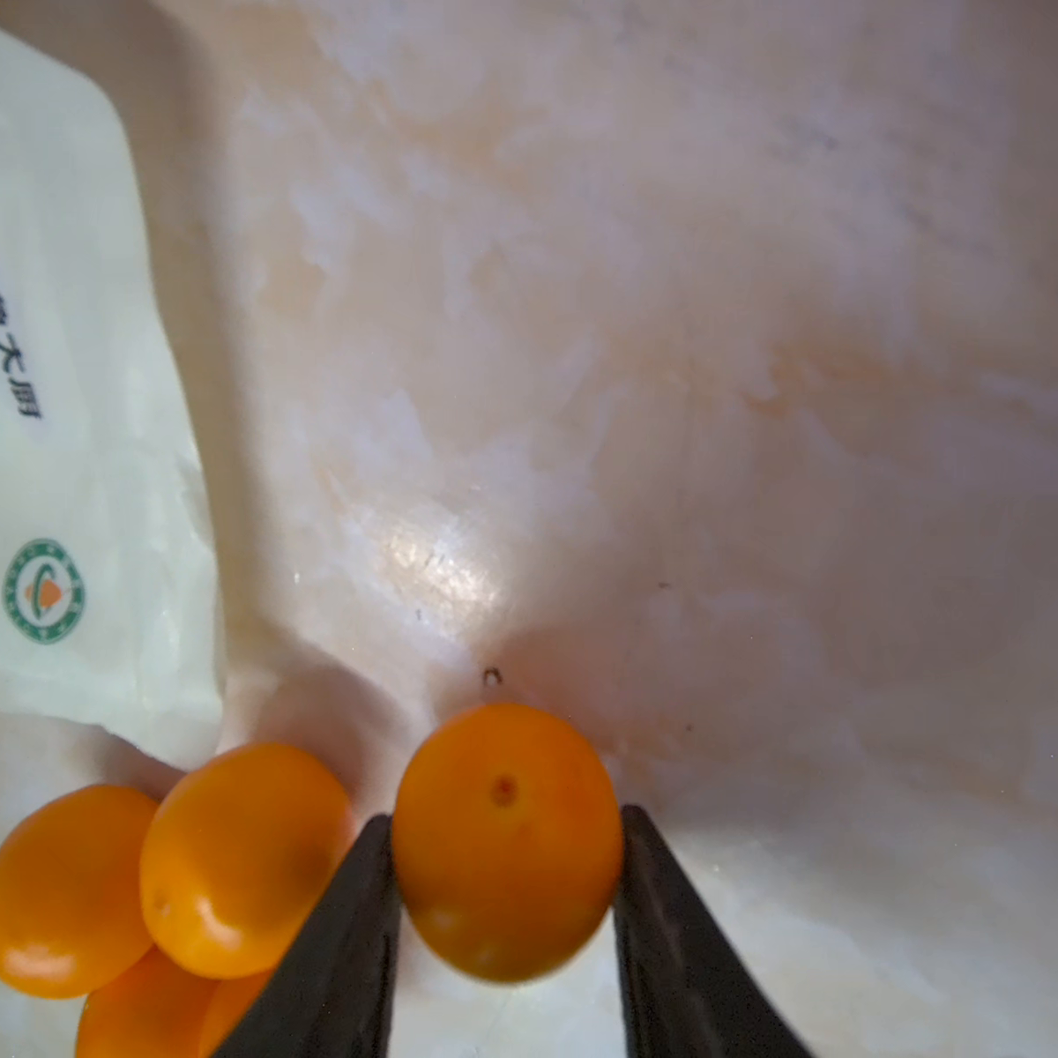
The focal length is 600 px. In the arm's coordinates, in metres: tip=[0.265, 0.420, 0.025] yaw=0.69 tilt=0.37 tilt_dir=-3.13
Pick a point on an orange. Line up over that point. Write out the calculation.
Orange: pixel (507, 821)
Spot straight below the gripper: (499, 842)
Gap right in the image ≈ 0.006 m
Gap up in the image ≈ 0.017 m
Image right, in the arm's axes = (cos(yaw), sin(yaw)) = (cos(0.69), sin(0.69)) = (0.771, 0.637)
Image up, in the arm's axes = (-sin(yaw), cos(yaw)) = (-0.637, 0.771)
Move = gap right * image right + gap up * image up = 0.006 * (0.771, 0.637) + 0.017 * (-0.637, 0.771) = (-0.006, 0.017) m
New position = tip + move = (0.265, 0.420) + (-0.006, 0.017) = (0.259, 0.437) m
Length of the move = sqrt((-0.006)^2 + 0.017^2) = 0.018 m
Lined up to begin with (within 0.02 m)? 0.018 < 0.02, so yes
